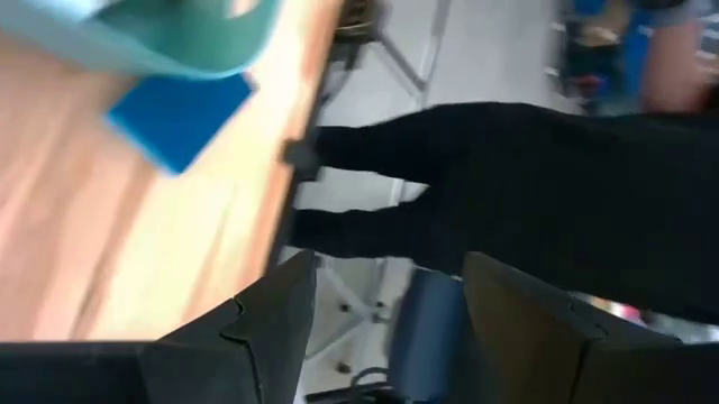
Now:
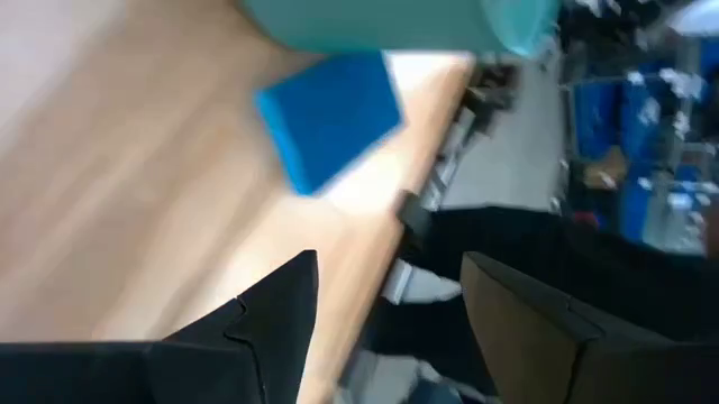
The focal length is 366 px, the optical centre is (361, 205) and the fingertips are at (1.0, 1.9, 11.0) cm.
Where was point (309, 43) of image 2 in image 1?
[122, 70]
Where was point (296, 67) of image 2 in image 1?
[128, 86]
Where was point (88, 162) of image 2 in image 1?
out of view
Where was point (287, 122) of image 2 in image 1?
[139, 130]
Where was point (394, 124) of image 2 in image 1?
[246, 94]
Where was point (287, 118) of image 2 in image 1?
[137, 126]
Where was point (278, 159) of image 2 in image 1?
[142, 156]
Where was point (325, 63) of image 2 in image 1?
[151, 80]
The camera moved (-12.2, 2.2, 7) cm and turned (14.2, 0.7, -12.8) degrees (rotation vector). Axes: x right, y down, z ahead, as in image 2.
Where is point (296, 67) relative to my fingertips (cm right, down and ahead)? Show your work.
Match in image 1: (128, 86)
Lens distortion: small
Corrected for the turn = (128, 86) rotated by (-14.2, -0.7, 12.8) degrees = (157, 134)
Disparity in x = 157 − 296 = -139 px
Pixels from centre = 157 − 361 = -204 px
Depth = (focal length × move right − pixels from centre × move ahead) / disparity = (366 × (-12.2) − (-204) × 7) / (-139) = (-4465.2 − (-1428)) / (-139) = -3037.2 / (-139) = 21.9 cm
Right of the camera = (x − centre x) × depth / focal length = (296 − 361) × 21.9 / 366 = -3.9 cm
Down from the camera = (y − centre y) × depth / focal length = (67 − 205) × 21.9 / 366 = -8.3 cm
From the fingertips = (right, down, depth) − fingertips = (-3.9, -8.3, 21.9) − (1.0, 1.9, 11.0) = (-4.9, -10.2, 10.9) cm
If I closed now, would that point be between the fingertips? no
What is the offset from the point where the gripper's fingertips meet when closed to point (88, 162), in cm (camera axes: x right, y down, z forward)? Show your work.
Match in image 1: out of view, so can't triangulate
Estimated depth ≈ 13.9 cm
Right of the camera ≈ -10.6 cm
Down from the camera ≈ -1.7 cm
From the fingertips = (right, down, depth) − fingertips = (-10.6, -1.7, 13.9) − (1.0, 1.9, 11.0) = (-11.6, -3.6, 2.9) cm
If I closed now, would that point be between the fingertips? no
